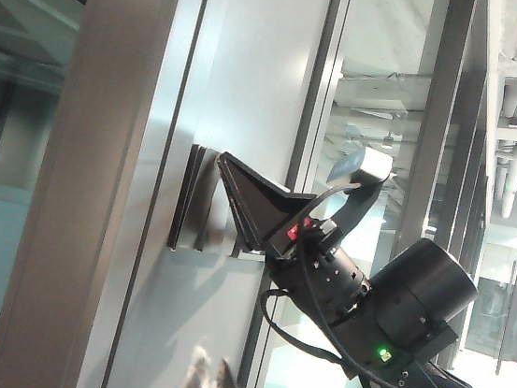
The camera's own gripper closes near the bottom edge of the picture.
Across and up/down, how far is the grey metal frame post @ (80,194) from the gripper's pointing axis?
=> 9.8cm to the left and 4.1cm down
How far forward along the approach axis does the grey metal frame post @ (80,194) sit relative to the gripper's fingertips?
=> 16.7cm
